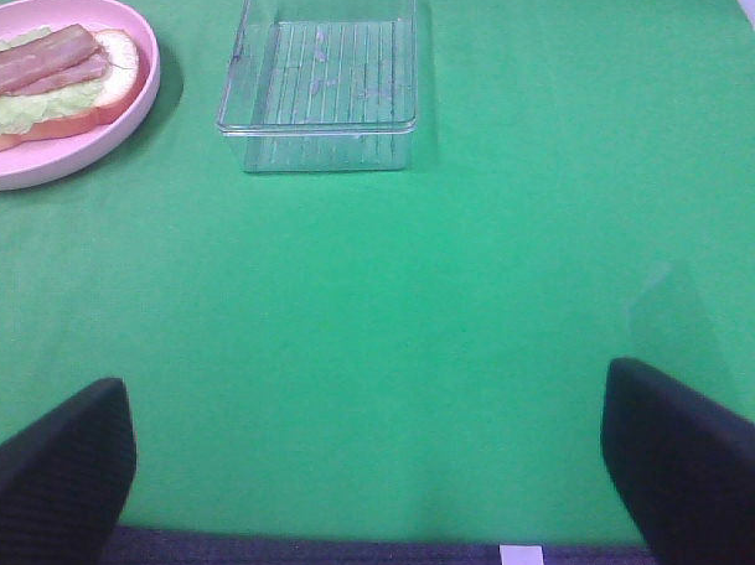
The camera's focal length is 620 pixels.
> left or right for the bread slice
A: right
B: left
B
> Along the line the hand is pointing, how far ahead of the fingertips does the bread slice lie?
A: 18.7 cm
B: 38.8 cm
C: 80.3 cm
B
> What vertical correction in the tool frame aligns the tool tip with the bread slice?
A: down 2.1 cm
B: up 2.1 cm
B
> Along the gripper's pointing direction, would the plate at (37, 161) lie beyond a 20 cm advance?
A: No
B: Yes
B
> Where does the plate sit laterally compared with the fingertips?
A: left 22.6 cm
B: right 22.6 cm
A
